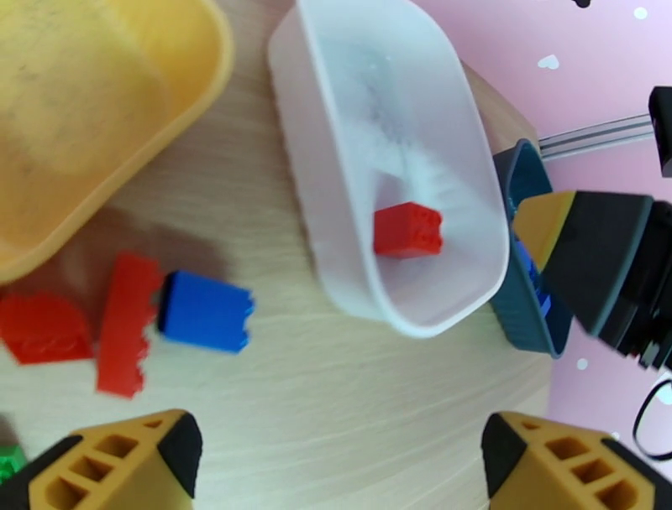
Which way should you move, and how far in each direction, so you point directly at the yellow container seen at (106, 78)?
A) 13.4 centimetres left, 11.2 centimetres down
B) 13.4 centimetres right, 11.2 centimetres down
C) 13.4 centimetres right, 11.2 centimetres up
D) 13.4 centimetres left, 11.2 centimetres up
D
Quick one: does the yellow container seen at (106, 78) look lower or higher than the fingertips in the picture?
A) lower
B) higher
B
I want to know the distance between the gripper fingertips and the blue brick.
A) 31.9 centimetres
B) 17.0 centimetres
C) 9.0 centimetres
C
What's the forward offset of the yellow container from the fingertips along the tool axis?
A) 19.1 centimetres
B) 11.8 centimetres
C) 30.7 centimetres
B
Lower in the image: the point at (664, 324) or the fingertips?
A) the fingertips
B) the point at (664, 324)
A
